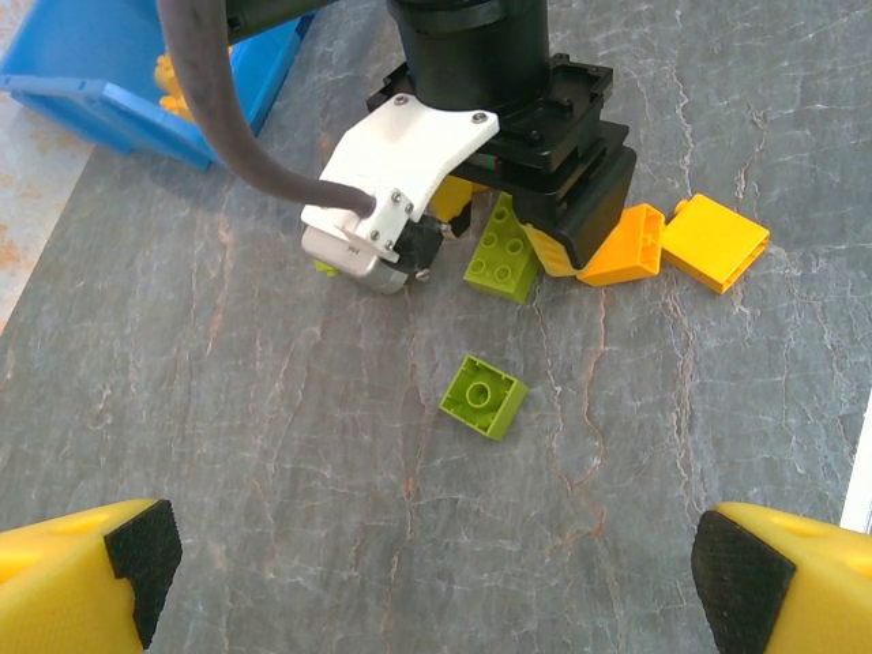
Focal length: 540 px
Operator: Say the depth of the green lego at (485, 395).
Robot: 0.274 m
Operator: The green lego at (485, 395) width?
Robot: 0.035 m
